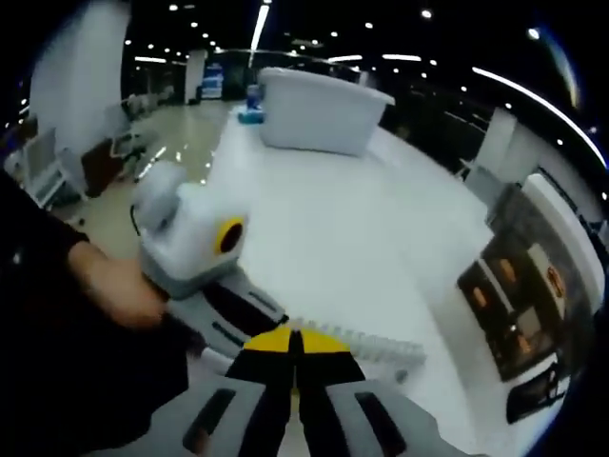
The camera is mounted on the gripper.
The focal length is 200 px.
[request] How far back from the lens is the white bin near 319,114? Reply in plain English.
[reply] Along the camera's viewing axis, the white bin near 319,114 is 499 mm out.
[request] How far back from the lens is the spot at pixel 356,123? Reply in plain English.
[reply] Along the camera's viewing axis, the spot at pixel 356,123 is 536 mm out.
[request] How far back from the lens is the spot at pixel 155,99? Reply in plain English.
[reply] Along the camera's viewing axis, the spot at pixel 155,99 is 3954 mm out.
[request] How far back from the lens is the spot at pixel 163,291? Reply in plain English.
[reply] Along the camera's viewing axis, the spot at pixel 163,291 is 118 mm out.
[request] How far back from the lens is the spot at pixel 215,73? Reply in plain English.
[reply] Along the camera's viewing axis, the spot at pixel 215,73 is 4299 mm out.
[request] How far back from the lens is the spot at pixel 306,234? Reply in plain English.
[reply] Along the camera's viewing axis, the spot at pixel 306,234 is 309 mm out.
